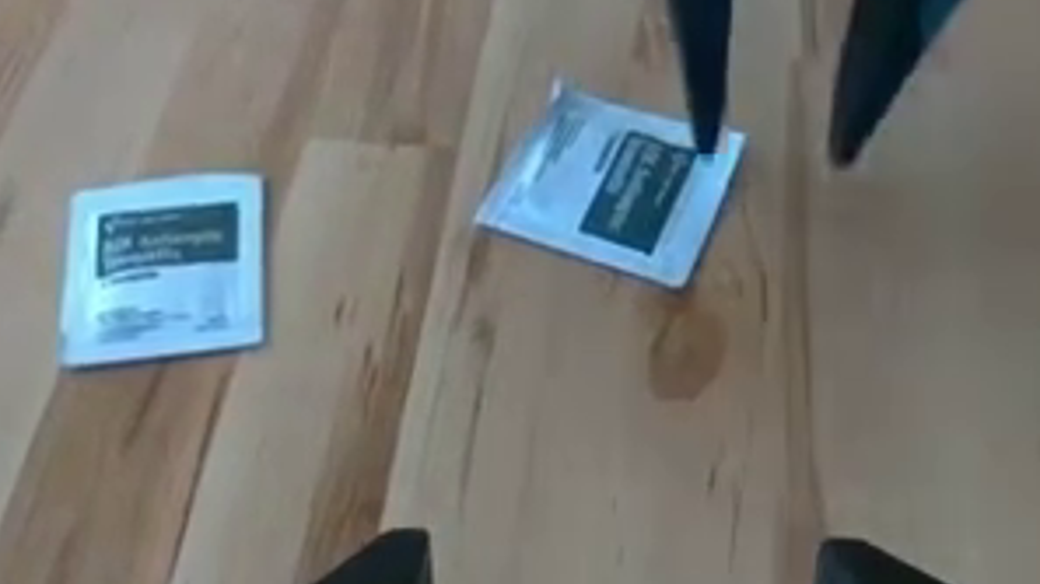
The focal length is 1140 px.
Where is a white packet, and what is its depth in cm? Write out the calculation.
Position in the image: (162, 239)
Opposite edges: (68, 273), (261, 267)
Size in pixels = √((261 − 68)² + (273 − 267)²) = 193 px
Physical size ≈ 5.1 cm
Depth = focal length × physical size / size in pixels = 1140 × 5.1 / 193 = 30.1 cm
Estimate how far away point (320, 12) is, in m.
0.344
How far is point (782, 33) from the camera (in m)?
0.332
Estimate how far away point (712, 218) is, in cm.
29.8
